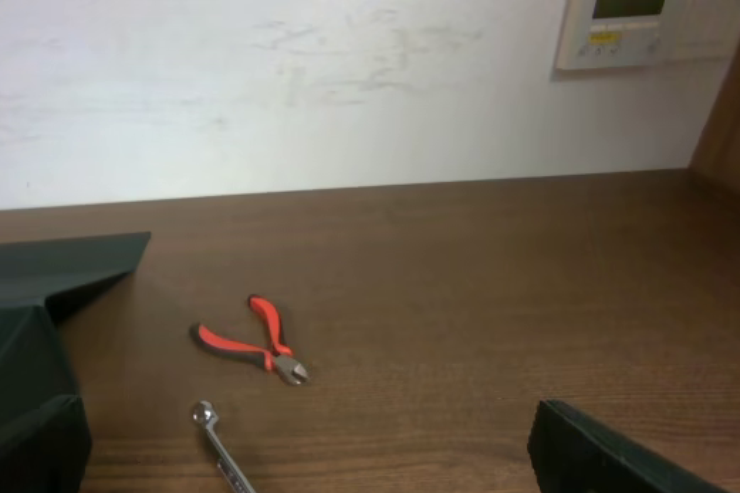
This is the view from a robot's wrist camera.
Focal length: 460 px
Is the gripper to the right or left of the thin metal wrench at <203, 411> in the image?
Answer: right
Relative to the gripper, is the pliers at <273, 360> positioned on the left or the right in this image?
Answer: left
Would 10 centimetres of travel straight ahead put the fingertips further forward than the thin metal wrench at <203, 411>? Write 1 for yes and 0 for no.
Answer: 0
